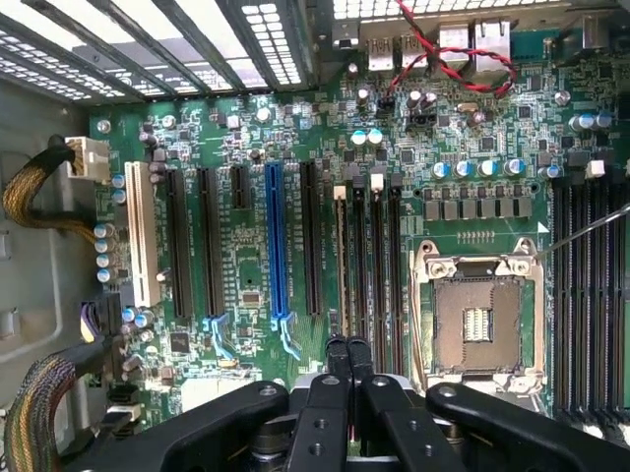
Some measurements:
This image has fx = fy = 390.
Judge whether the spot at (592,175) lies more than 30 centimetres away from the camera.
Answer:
No
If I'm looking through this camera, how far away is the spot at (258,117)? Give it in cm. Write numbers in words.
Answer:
Twenty-three centimetres
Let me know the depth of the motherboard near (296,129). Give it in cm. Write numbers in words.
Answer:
Twenty-three centimetres
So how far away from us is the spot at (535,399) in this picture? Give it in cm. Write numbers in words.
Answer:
Twenty-two centimetres
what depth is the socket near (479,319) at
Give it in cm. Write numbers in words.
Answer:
Twenty-three centimetres
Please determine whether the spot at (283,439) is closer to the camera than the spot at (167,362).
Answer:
Yes
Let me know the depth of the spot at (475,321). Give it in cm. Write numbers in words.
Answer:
Twenty-three centimetres
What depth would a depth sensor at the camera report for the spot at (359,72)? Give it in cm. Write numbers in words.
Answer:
Twenty-two centimetres
